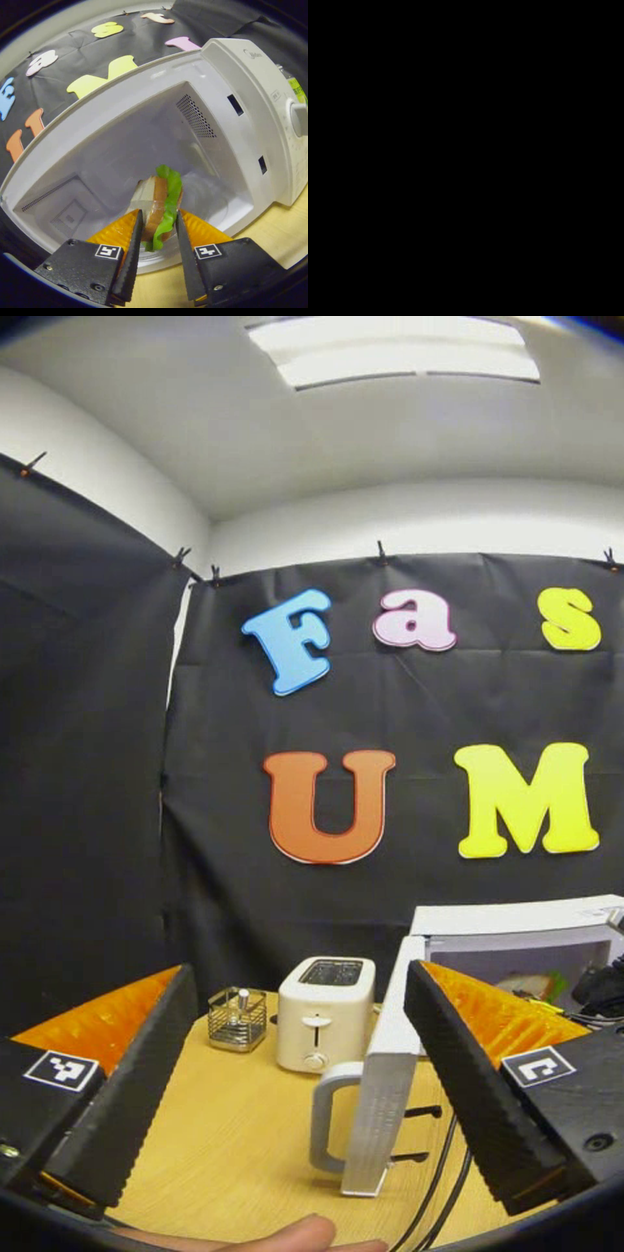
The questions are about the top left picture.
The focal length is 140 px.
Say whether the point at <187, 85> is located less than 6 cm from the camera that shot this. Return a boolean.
False
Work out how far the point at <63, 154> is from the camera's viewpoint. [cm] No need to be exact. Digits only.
9
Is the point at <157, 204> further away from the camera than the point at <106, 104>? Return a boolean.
True
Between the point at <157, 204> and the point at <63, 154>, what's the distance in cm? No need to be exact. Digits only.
10
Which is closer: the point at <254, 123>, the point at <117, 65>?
point at <254, 123>
